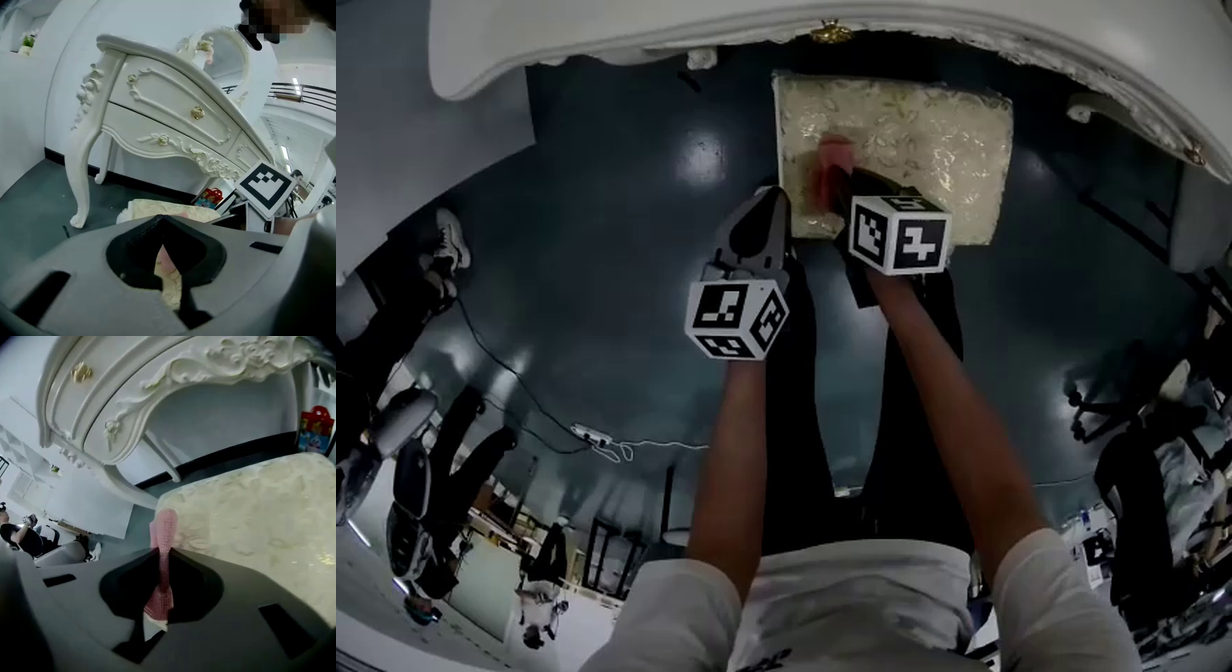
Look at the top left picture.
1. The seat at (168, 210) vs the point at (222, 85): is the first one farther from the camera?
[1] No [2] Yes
1
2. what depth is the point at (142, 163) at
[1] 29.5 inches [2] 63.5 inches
1
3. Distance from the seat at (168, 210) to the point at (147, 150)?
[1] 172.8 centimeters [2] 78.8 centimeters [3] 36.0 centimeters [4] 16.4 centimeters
4
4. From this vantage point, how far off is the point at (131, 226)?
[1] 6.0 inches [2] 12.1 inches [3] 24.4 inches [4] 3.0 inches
4
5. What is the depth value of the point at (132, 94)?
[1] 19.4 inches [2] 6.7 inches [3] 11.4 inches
2
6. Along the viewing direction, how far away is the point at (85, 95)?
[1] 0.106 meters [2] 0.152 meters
2
